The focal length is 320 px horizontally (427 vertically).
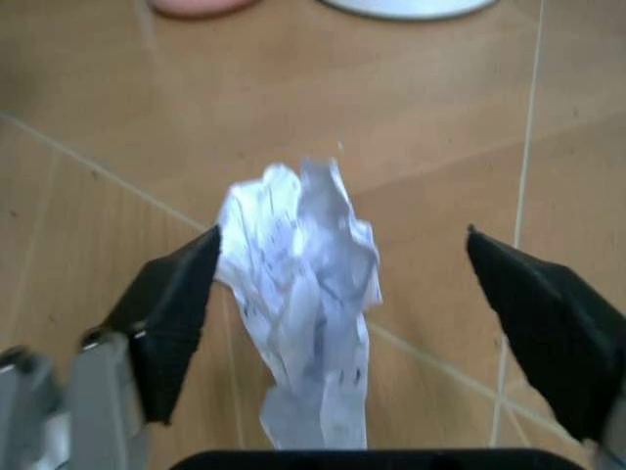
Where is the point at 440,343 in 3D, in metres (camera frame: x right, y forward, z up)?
(0.078, 0.187, -0.048)

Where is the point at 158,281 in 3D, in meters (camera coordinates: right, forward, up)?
(-0.041, 0.085, -0.009)

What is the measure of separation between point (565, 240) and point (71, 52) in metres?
0.522

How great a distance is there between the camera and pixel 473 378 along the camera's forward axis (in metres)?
0.176

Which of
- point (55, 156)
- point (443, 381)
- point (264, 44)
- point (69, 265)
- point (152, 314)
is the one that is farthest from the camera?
point (264, 44)

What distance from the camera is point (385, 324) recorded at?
194mm

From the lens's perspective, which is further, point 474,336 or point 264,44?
point 264,44

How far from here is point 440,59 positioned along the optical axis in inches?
13.52

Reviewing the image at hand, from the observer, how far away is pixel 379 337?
0.191 m

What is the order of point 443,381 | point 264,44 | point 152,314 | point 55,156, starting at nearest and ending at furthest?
point 152,314, point 443,381, point 55,156, point 264,44

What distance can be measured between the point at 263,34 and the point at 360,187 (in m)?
0.223

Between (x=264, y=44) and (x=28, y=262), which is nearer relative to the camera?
(x=28, y=262)

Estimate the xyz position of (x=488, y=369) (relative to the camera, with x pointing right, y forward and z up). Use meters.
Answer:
(0.103, 0.179, -0.057)

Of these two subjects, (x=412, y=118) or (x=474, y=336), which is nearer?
(x=474, y=336)

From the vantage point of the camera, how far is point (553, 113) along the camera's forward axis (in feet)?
0.952

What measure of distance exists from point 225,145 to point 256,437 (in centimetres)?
19.0

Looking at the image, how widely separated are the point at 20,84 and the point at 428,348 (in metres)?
0.458

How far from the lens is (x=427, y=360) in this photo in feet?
0.598

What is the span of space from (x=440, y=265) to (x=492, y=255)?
0.362 feet

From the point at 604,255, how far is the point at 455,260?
103 mm

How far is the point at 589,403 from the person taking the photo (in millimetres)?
72

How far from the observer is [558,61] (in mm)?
333

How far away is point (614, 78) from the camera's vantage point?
1.026 feet
